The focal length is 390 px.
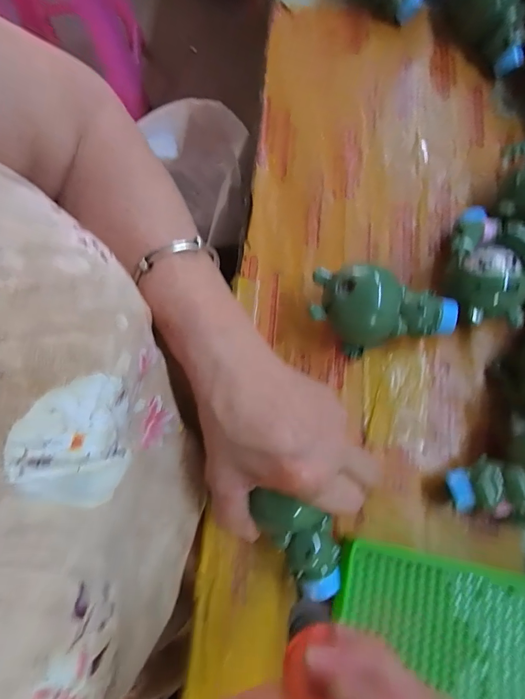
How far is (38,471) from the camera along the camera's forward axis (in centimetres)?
15.1

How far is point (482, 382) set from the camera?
311 millimetres

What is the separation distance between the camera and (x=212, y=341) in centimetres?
22.5

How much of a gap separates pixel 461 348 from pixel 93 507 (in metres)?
0.28

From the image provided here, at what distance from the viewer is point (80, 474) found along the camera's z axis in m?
0.17

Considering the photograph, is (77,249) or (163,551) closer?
(77,249)

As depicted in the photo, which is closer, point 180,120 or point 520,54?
point 520,54

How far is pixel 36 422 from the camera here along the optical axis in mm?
149

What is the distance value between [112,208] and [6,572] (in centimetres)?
20.7

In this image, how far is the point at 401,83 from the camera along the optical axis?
40.5 cm

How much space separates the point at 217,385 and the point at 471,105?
38.2 cm

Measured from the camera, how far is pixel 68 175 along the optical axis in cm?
23.9

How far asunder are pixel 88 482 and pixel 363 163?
1.162 ft

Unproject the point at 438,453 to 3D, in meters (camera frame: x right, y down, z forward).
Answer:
(0.135, 0.080, 0.298)

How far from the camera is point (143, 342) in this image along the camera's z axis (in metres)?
0.20

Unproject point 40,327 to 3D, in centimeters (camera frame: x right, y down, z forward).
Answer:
(-8.6, -0.9, 15.0)

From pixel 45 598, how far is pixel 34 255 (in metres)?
0.13

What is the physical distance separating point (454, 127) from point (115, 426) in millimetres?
408

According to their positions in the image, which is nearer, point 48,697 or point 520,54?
point 48,697

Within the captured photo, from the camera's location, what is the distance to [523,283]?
0.922ft

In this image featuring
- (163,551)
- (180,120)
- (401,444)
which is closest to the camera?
(163,551)

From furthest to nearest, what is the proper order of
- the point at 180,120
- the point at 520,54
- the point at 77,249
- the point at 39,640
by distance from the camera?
the point at 180,120 > the point at 520,54 > the point at 77,249 > the point at 39,640

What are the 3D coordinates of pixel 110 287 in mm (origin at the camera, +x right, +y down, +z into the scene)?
(-72, -30, 185)
